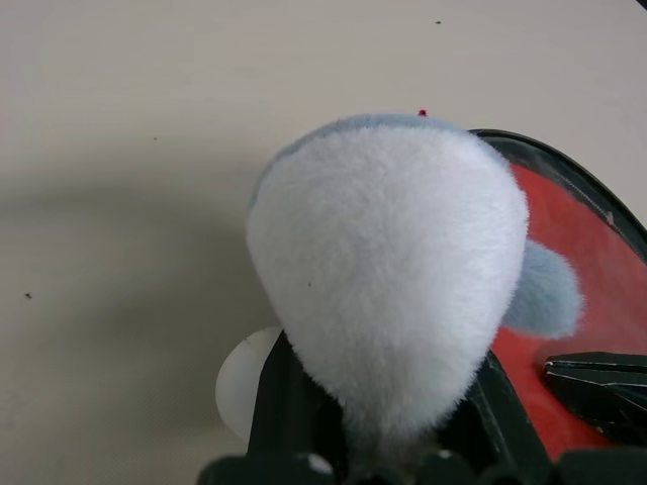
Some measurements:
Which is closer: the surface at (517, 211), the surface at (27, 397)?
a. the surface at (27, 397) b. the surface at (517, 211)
b.
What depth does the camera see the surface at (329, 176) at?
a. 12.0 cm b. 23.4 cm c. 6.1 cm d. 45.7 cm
c.
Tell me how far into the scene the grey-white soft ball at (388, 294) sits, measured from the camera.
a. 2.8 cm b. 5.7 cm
b.
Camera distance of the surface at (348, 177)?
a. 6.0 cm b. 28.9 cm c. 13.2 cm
a.
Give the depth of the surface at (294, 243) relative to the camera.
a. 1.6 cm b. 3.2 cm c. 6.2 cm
c.
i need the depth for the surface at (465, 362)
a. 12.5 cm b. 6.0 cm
b.
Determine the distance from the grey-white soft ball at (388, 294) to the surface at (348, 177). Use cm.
1.9 cm
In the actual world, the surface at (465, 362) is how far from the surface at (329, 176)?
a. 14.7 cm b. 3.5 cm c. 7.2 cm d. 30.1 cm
b.
